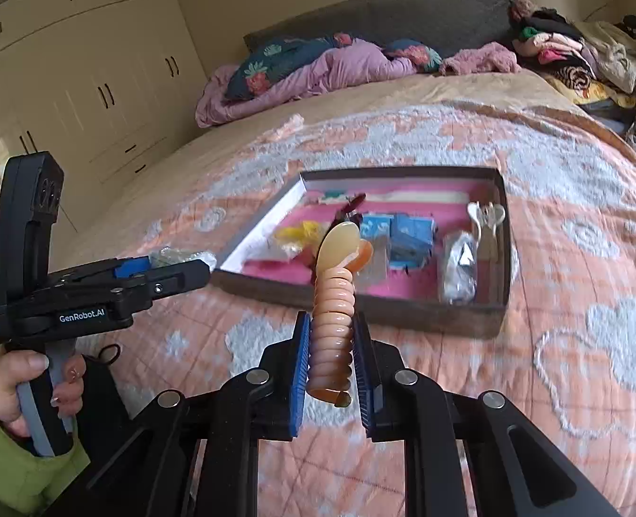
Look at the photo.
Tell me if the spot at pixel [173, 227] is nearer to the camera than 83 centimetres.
Yes.
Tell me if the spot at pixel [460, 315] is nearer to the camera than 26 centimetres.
Yes.
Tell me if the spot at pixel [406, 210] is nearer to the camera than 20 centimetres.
No.
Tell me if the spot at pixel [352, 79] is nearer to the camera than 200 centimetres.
Yes.
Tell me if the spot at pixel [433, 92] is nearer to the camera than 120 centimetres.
Yes.
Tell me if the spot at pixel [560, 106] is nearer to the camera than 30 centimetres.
No.
